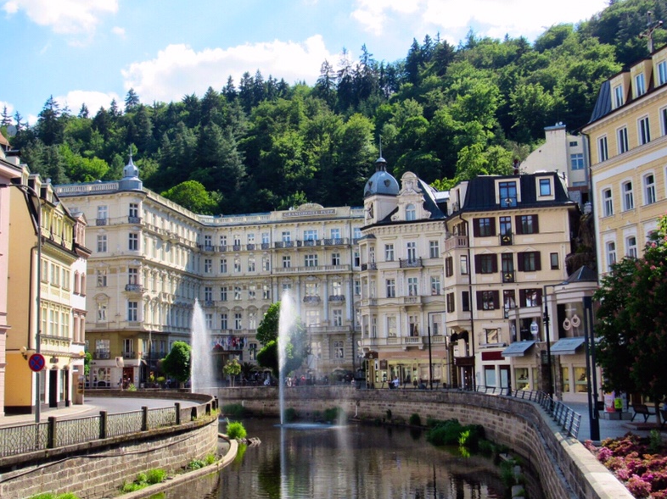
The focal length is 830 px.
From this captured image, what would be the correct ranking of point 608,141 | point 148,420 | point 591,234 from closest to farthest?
1. point 148,420
2. point 608,141
3. point 591,234

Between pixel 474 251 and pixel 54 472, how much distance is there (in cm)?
4098

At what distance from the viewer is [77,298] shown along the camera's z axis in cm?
5177

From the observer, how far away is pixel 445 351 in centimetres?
7005

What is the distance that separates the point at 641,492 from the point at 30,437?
15.4 meters

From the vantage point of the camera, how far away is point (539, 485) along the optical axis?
30.2 metres

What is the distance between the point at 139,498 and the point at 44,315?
18.5m

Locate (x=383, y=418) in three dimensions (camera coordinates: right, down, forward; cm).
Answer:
(389, 1304, 6396)

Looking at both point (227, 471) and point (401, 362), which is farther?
point (401, 362)

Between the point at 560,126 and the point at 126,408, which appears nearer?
the point at 126,408

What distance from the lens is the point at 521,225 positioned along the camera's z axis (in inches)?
2314

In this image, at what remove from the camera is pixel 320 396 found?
232 ft

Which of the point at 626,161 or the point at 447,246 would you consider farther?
the point at 447,246

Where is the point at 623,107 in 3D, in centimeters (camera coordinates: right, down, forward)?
(1418, -698, 4110)

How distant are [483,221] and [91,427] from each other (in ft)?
128

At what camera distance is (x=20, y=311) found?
39.3 meters

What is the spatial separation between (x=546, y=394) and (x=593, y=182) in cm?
1162

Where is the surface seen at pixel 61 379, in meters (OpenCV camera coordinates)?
(-15.68, 7.49, 46.98)

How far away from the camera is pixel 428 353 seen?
6861 centimetres

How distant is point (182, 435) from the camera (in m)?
33.4

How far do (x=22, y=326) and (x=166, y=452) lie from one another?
482 inches

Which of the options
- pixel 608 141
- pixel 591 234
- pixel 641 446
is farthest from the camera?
pixel 591 234

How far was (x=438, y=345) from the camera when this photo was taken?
70.3 meters
